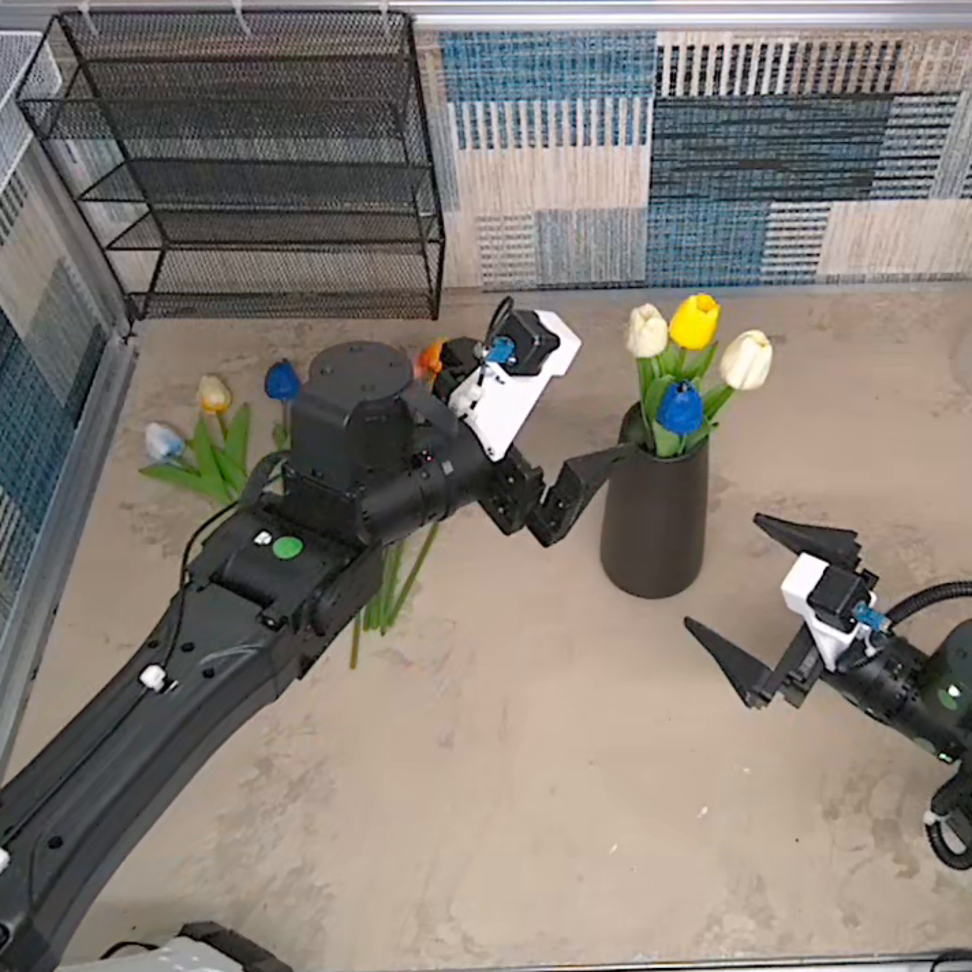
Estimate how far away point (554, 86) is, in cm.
107.4
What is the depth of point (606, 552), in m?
0.993
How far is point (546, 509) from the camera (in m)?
0.667
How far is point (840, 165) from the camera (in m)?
1.159
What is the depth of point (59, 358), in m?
1.143
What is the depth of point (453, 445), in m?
0.641
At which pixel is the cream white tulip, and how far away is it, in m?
(747, 362), 0.760 m
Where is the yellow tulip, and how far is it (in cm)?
(695, 321), 78.9 cm
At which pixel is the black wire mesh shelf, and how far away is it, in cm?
(235, 163), 112.8 cm
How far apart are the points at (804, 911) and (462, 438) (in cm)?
48.2
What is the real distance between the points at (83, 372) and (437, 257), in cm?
43.5
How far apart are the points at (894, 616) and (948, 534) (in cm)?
40.6
